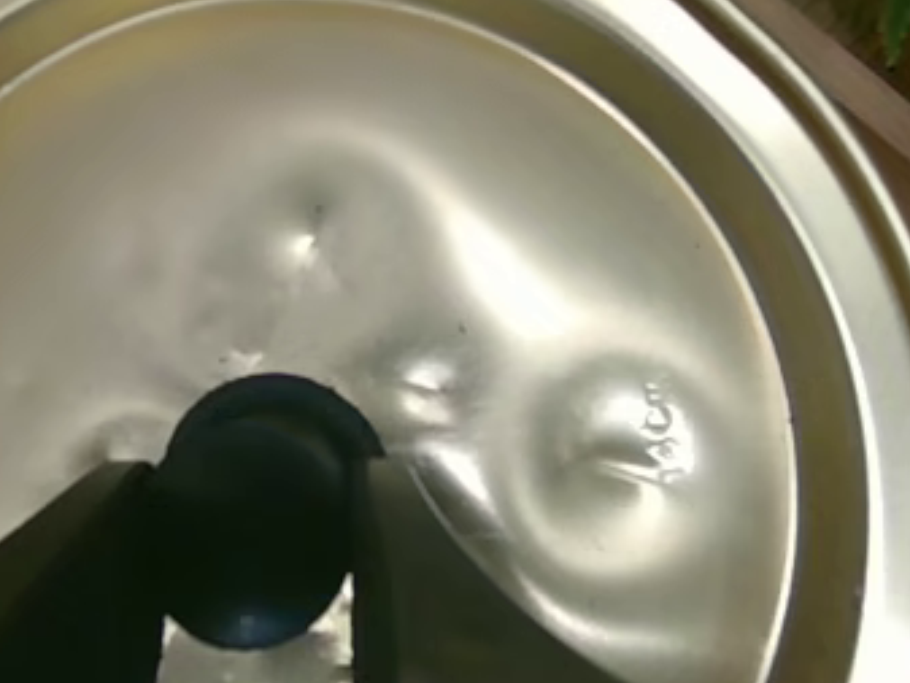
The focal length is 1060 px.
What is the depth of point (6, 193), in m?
0.143
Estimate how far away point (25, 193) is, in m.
0.143
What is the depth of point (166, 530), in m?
0.119
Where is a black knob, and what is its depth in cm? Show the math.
Position in the image: (260, 498)
Opposite edges: (219, 645), (285, 375)
Span in pixels = sqrt((285 - 219)**2 + (645 - 375)**2) = 278 px
Real span ~ 3.2 cm
Depth = focal length * real span / span in pixels = 1060 * 3.2 / 278 = 12.2 cm
